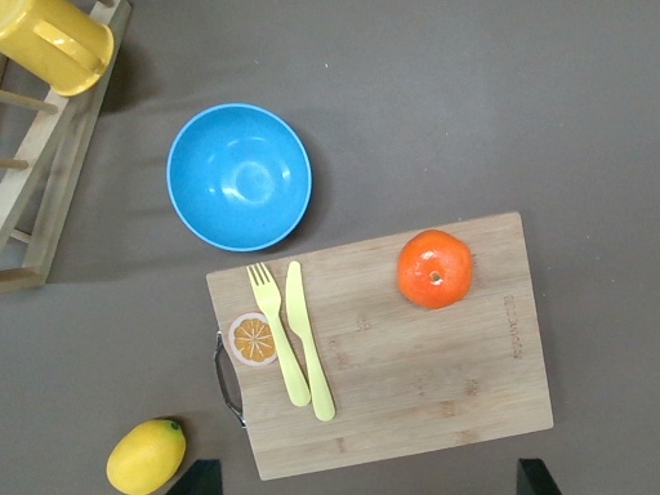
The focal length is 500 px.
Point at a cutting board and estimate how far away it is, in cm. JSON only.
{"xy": [422, 379], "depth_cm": 53.2}
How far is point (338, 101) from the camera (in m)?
0.502
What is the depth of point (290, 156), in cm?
48.3
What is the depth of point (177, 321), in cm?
53.8
